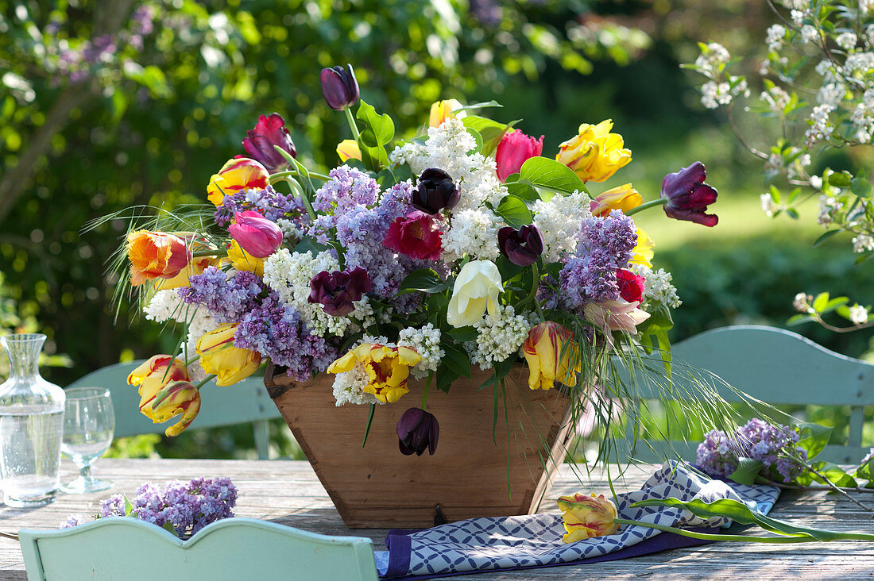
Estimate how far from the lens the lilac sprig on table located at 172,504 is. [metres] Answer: approximately 1.38 m
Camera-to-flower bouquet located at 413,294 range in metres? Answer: approximately 1.38 m
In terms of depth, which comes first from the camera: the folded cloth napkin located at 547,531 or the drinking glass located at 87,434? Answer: the folded cloth napkin
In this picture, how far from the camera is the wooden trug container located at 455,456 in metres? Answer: approximately 1.44 m
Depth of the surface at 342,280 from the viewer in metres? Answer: approximately 1.28 m
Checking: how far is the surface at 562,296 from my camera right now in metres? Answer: approximately 1.33 m
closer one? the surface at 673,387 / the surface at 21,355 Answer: the surface at 673,387
